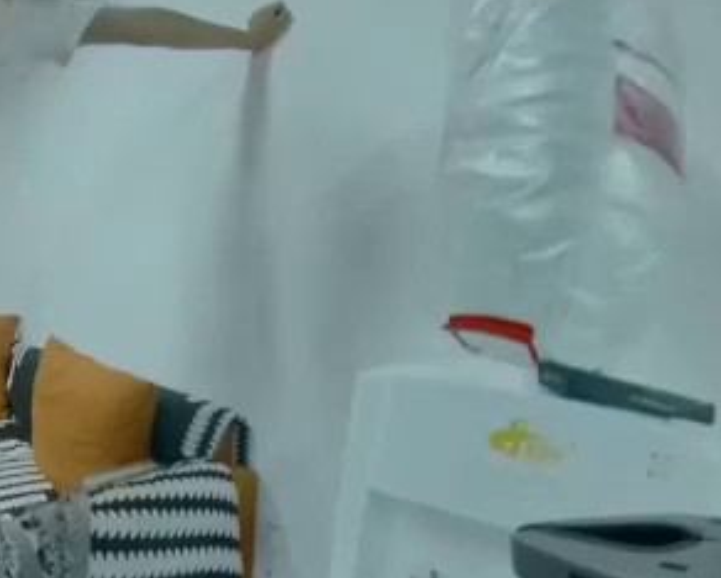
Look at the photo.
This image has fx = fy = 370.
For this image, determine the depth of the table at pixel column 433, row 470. Around 25.8 cm.
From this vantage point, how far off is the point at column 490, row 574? That's 24.9 cm.
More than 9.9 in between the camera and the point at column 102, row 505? Yes.
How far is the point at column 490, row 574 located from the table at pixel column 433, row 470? The distance is about 12.2 cm.
